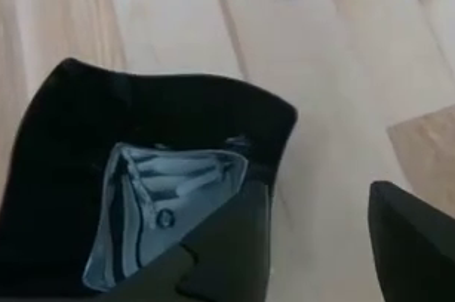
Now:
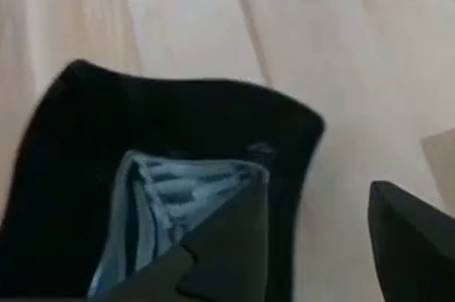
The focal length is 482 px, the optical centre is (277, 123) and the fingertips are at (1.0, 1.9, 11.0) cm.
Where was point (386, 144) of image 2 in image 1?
[355, 132]
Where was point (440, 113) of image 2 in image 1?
[403, 102]
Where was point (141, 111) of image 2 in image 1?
[128, 106]
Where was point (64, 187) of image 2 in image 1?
[58, 178]
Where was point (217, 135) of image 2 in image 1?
[198, 125]
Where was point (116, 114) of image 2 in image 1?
[104, 110]
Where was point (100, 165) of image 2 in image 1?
[91, 155]
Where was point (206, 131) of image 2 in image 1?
[188, 121]
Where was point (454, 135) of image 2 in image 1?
[416, 123]
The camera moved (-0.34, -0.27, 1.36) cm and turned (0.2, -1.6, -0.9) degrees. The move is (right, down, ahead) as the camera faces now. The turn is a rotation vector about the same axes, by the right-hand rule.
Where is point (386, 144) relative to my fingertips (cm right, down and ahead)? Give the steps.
Match in image 1: (355, 132)
Lens distortion: small
With the camera's turn undone = (355, 132) rotated by (-0.2, 1.6, 0.9) degrees = (369, 135)
Shift in x = 369 - 386 = -17 px
Pixels from centre = 369 - 277 = 92 px
Depth = (focal length * move right - pixels from centre * move ahead) / shift = (482 * (-0.34) - 92 * 1.36) / (-17) = (-163.88 - 125.12) / (-17) = -289 / (-17) = 17.0 cm
Right of the camera = (x - centre x) * depth / focal length = (386 - 277) * 17.0 / 482 = 3.8 cm
Down from the camera = (y - centre y) * depth / focal length = (144 - 123) * 17.0 / 482 = 0.7 cm
Offset = (right, down, depth) - fingertips = (3.8, 0.7, 17.0) - (1.0, 1.9, 11.0) = (2.8, -1.2, 6.0) cm
Between the fingers? no
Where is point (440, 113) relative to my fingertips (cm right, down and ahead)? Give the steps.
Match in image 1: (403, 102)
Lens distortion: small
With the camera's turn undone = (403, 102) rotated by (-0.2, 1.6, 0.9) degrees = (418, 106)
Shift in x = 418 - 440 = -22 px
Pixels from centre = 418 - 277 = 141 px
Depth = (focal length * move right - pixels from centre * move ahead) / shift = (482 * (-0.34) - 141 * 1.36) / (-22) = (-163.88 - 191.76) / (-22) = -355.64 / (-22) = 16.2 cm
Right of the camera = (x - centre x) * depth / focal length = (440 - 277) * 16.2 / 482 = 5.5 cm
Down from the camera = (y - centre y) * depth / focal length = (113 - 123) * 16.2 / 482 = -0.3 cm
Offset = (right, down, depth) - fingertips = (5.5, -0.3, 16.2) - (1.0, 1.9, 11.0) = (4.5, -2.2, 5.2) cm
Between the fingers? no
